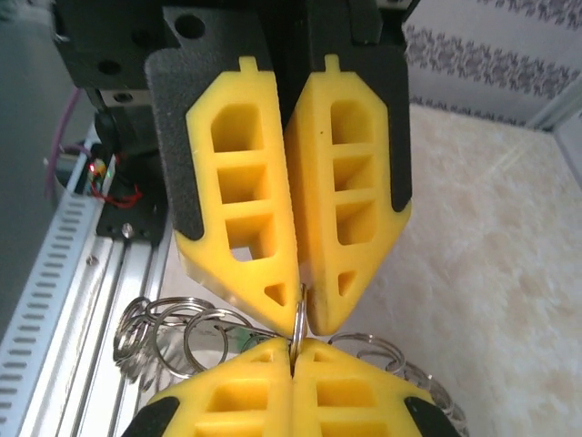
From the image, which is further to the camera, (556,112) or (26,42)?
(556,112)

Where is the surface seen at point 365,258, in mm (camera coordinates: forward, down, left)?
(86, 9, -18)

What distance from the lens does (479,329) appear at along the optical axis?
45.7cm

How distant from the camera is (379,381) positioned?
6.9 centimetres

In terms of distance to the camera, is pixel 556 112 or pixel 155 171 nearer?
pixel 155 171

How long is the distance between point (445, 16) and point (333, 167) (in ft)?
2.172

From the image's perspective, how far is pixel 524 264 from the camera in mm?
532

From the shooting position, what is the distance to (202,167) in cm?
7.3

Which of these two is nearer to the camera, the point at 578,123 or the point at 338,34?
the point at 338,34

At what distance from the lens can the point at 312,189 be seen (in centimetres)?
8.4

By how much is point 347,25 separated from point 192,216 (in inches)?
2.20

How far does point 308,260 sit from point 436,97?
766mm

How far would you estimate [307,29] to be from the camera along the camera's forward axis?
0.080 meters

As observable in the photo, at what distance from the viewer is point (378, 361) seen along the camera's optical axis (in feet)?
1.321

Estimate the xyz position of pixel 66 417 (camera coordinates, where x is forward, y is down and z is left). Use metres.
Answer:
(0.311, 0.171, 0.197)

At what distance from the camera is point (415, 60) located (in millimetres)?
669

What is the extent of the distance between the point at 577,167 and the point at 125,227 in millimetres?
818
